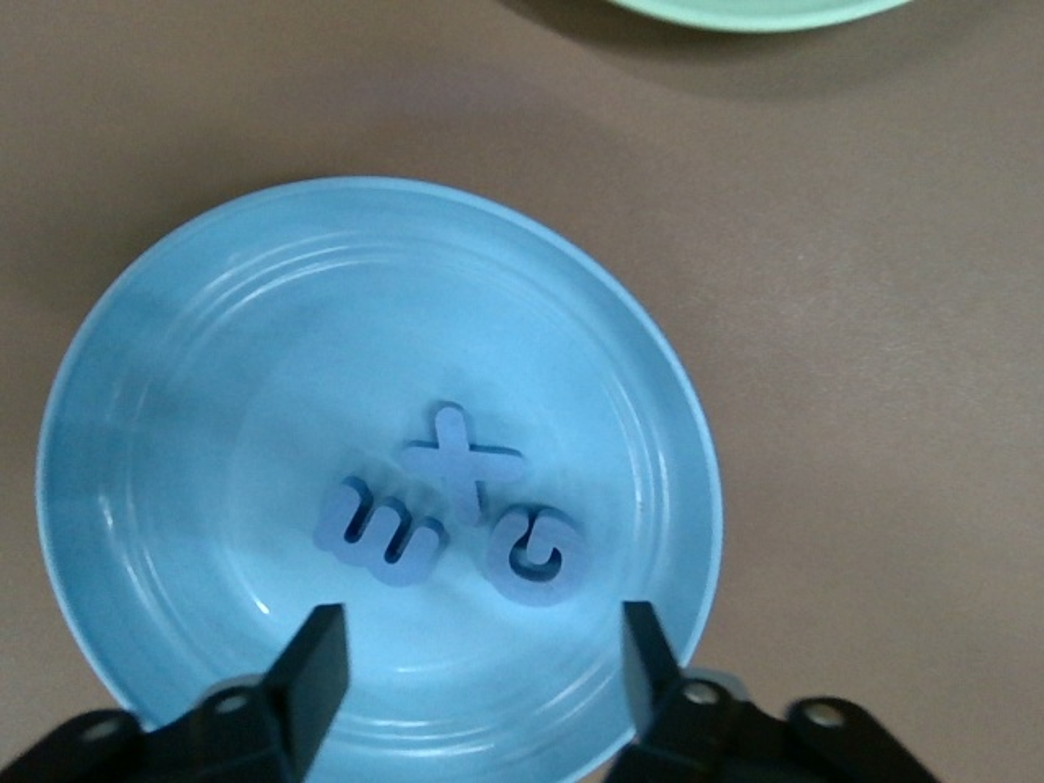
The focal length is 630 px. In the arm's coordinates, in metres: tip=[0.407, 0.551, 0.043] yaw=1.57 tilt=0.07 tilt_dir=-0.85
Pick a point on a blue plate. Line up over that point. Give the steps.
Blue plate: pixel (269, 387)
Where the gripper would land: (498, 553)
Gap right in the image ≈ -0.074 m
Gap up in the image ≈ 0.055 m
Image right, in the arm's axes = (cos(yaw), sin(yaw)) = (cos(1.57), sin(1.57)) = (0.001, 1.000)
Image up, in the arm's axes = (-sin(yaw), cos(yaw)) = (-1.000, 0.001)
Move = gap right × image right + gap up × image up = -0.074 × (0.001, 1.000) + 0.055 × (-1.000, 0.001) = (-0.055, -0.074) m
Goal = tip + move = (0.407, 0.551) + (-0.055, -0.074) = (0.352, 0.477) m
Length of the move = √((-0.055)² + (-0.074)²) = 0.092 m
Already lined up (within 0.02 m)? 0.092 ≥ 0.02, so no
